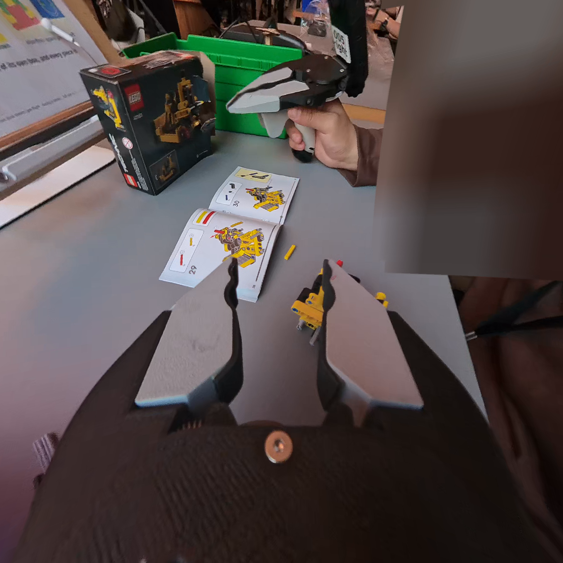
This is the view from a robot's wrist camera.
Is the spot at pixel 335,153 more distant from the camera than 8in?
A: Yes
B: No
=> A
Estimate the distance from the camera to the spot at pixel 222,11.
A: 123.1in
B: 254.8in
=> A
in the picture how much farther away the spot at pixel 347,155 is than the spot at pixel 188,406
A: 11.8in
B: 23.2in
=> A
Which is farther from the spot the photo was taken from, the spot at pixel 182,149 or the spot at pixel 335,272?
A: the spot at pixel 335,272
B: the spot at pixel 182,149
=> B
